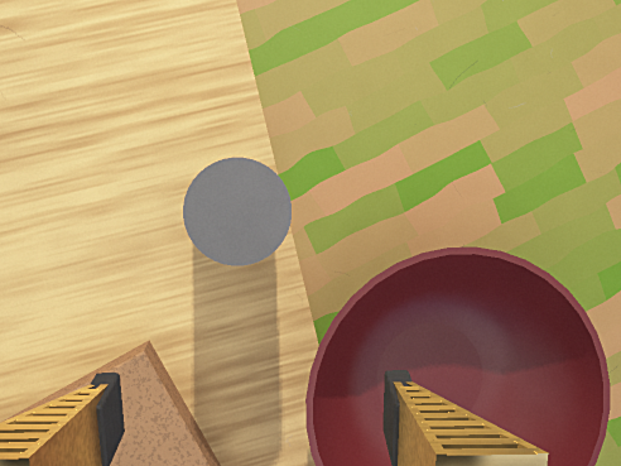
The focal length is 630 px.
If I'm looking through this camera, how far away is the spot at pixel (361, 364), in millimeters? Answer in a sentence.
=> That's 299 millimeters.
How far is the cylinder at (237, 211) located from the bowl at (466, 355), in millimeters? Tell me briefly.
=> roughly 150 millimeters
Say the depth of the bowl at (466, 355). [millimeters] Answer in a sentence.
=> The camera is 307 millimeters from the bowl at (466, 355).
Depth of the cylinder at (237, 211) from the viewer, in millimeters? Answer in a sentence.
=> The camera is 217 millimeters from the cylinder at (237, 211).
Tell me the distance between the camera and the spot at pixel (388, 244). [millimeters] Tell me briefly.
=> Estimated at 304 millimeters.
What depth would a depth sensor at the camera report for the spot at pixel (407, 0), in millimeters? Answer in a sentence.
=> I'd say 299 millimeters.
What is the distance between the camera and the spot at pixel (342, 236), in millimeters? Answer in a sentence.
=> The spot at pixel (342, 236) sits about 301 millimeters away.
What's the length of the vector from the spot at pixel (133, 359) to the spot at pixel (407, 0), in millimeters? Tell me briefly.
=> approx 207 millimeters
